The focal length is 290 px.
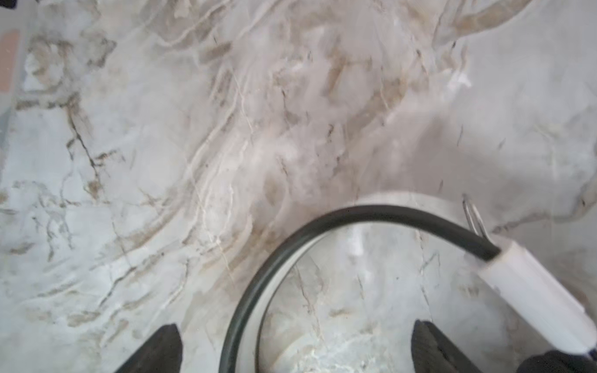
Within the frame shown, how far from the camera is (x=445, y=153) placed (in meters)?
0.161

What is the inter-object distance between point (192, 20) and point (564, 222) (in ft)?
0.795

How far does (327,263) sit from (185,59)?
0.501ft

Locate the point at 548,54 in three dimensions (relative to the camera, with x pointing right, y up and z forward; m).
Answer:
(0.132, 0.066, 0.153)

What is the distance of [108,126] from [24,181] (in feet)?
0.259

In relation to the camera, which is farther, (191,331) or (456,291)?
(191,331)

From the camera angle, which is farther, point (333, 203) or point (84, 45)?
point (84, 45)

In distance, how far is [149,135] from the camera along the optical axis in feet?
0.641

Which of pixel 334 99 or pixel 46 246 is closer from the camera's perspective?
pixel 334 99

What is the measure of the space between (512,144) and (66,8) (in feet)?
1.002

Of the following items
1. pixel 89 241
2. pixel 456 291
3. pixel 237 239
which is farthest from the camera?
pixel 89 241

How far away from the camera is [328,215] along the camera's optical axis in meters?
0.162

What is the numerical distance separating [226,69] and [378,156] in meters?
0.108

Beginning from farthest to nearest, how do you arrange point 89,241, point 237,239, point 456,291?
1. point 89,241
2. point 237,239
3. point 456,291

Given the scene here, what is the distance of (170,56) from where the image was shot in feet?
0.634

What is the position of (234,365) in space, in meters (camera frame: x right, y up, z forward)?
(-0.035, -0.092, 0.165)

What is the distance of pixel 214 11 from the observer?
0.615 ft

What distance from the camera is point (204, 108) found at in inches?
7.41

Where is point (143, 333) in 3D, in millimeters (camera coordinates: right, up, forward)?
(-102, -90, 195)

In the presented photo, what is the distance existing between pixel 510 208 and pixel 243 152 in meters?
0.153

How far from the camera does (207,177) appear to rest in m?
0.187

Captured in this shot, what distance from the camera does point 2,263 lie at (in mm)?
217

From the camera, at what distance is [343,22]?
17.2cm
